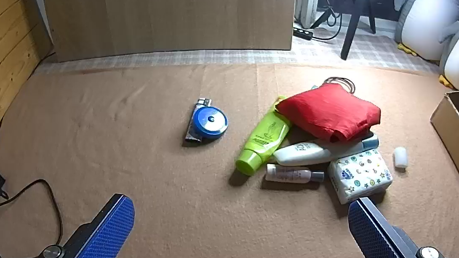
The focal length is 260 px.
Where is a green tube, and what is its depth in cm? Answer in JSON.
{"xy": [274, 126], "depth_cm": 35.7}
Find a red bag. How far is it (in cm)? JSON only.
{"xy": [330, 113], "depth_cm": 32.0}
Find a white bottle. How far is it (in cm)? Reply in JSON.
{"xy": [321, 151], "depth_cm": 30.2}
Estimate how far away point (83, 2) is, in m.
0.427
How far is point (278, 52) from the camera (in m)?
0.506
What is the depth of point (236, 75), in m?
0.449
